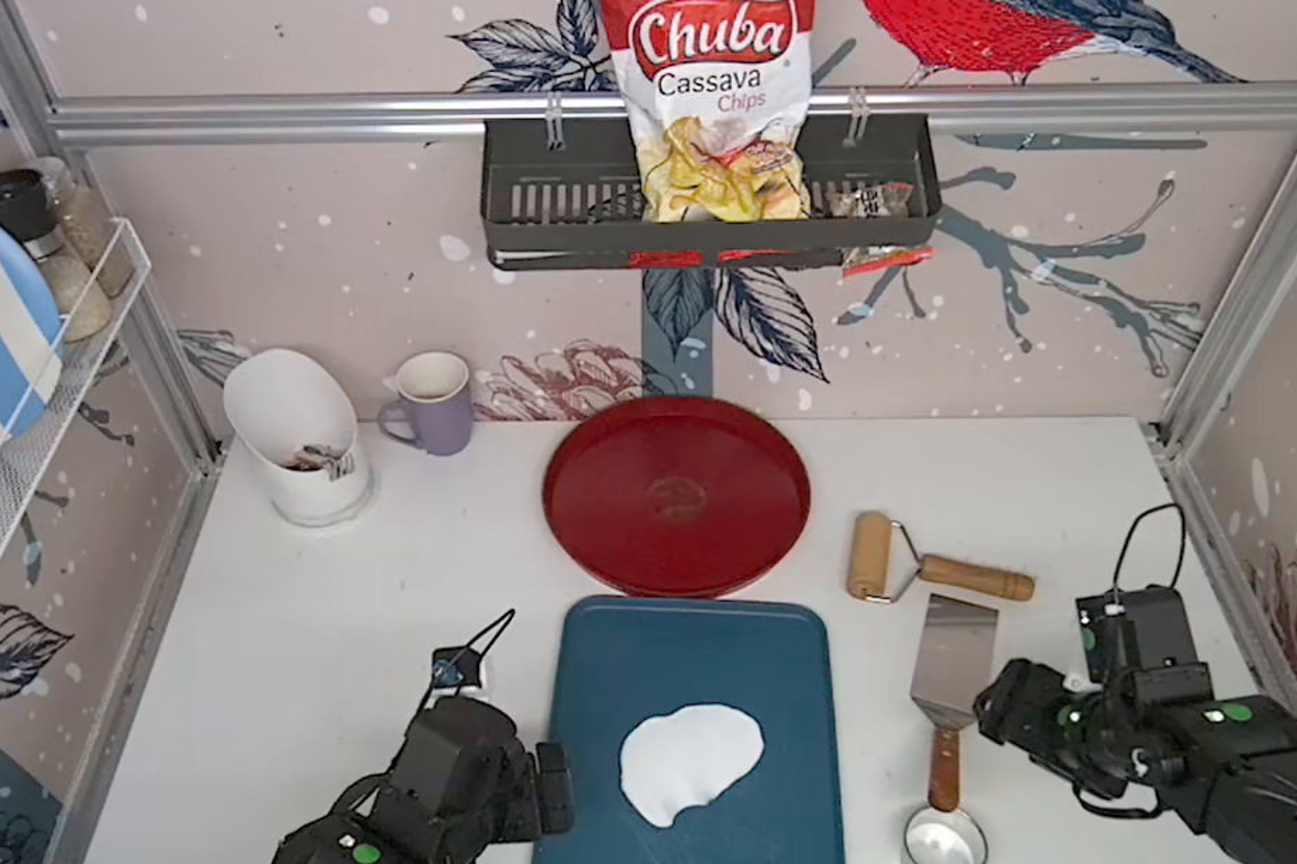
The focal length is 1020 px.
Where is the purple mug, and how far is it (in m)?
(432, 408), 1.164 m
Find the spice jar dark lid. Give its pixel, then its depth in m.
(26, 203), 0.802 m
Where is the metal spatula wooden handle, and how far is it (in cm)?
(942, 784), 85.7 cm
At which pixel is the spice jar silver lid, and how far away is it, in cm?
(85, 226), 86.9 cm
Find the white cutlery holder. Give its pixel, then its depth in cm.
(295, 409), 109.9 cm
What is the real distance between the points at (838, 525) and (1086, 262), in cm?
40.0
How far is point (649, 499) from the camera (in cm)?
117.3
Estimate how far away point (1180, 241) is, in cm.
111.4
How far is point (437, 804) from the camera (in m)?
0.63
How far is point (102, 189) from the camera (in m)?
1.01
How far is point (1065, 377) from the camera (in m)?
1.25
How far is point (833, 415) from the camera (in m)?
1.26
